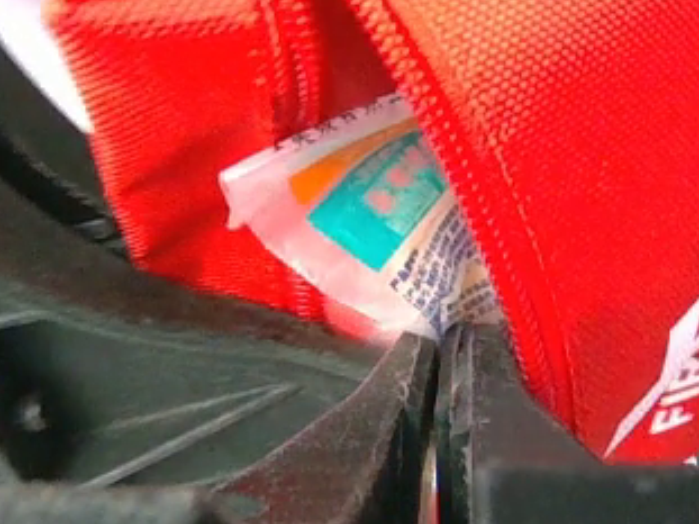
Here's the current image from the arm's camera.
Q: Is the surface at <630, 106> farther from the camera than the surface at <111, 484>, or is it the other way around?
A: Probably the surface at <111, 484>.
Q: What is the distance between the camera and the surface at <497, 360>?
A: It's roughly 119 millimetres from the lens.
Q: From where this photo was taken, how far away is the surface at <675, 178>?
A: Roughly 124 millimetres from the viewpoint.
Q: What's the distance to the surface at <320, 493> from the camera position?
A: Looks like 79 millimetres.
Q: Less than 60 millimetres between the lens and the surface at <306, 19>?
A: nope
Q: Find the distance between the surface at <25, 264> and the camera.
A: The camera is 145 millimetres from the surface at <25, 264>.
Q: how far away is the surface at <320, 493> from the surface at <497, 360>
A: About 47 millimetres, straight-line.
